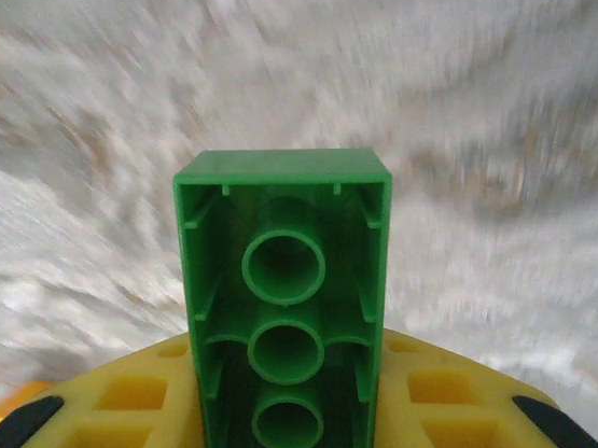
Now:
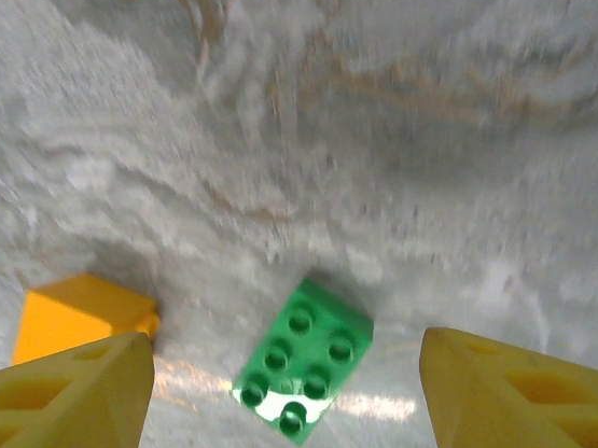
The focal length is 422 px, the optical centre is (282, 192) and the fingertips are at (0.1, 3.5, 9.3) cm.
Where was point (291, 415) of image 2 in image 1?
out of view
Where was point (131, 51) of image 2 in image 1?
[37, 186]
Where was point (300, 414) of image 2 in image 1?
out of view
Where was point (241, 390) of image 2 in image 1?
out of view
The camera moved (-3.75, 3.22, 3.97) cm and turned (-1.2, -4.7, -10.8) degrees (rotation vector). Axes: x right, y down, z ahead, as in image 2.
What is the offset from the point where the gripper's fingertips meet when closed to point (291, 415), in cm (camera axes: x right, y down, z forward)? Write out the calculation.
Match in image 1: out of view, so can't triangulate
Depth by eye ≈ 14.3 cm
Right of the camera = (x − centre x) × depth ÷ focal length = (291 − 282) × 14.3 ÷ 422 = 0.3 cm
Down from the camera = (y − centre y) × depth ÷ focal length = (415 − 192) × 14.3 ÷ 422 = 7.6 cm
Offset = (right, down, depth) − fingertips = (0.3, 7.6, 14.3) − (0.1, 3.5, 9.3) = (0.2, 4.1, 5.0) cm
Would closing now pinch that exact spot? no
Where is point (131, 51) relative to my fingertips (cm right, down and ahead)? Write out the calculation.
Match in image 1: (37, 186)
Lens distortion: small
With the camera's turn undone = (37, 186) rotated by (1.2, 4.7, 10.8) degrees = (87, 137)
Parallax in y = 137 − 51 = 86 px
Pixels from centre = 137 − 192 = -55 px
Depth = (focal length × move down − pixels from centre × move ahead) ÷ parallax = (422 × 3.22 − (-55) × 3.97) ÷ 86 = (1358.84 − (-218.35)) ÷ 86 = 1577.19 ÷ 86 = 18.3 cm
Right of the camera = (x − centre x) × depth ÷ focal length = (131 − 282) × 18.3 ÷ 422 = -6.5 cm
Down from the camera = (y − centre y) × depth ÷ focal length = (51 − 192) × 18.3 ÷ 422 = -6.1 cm
Offset = (right, down, depth) − fingertips = (-6.5, -6.1, 18.3) − (0.1, 3.5, 9.3) = (-6.6, -9.6, 9.0) cm
Would closing now pinch that exact spot? no
